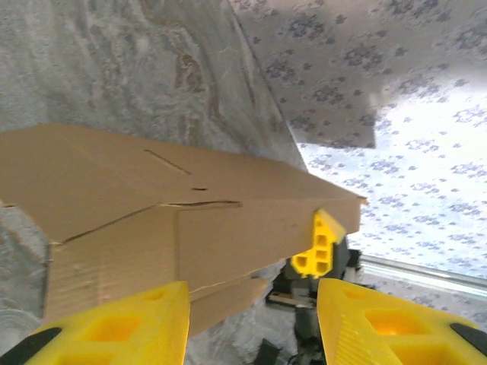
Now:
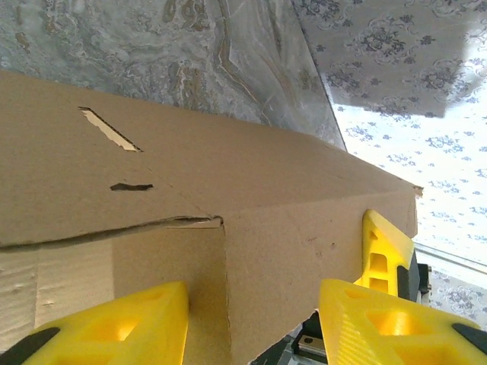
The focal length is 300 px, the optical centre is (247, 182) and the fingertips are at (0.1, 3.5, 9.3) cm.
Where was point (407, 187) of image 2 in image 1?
[353, 197]
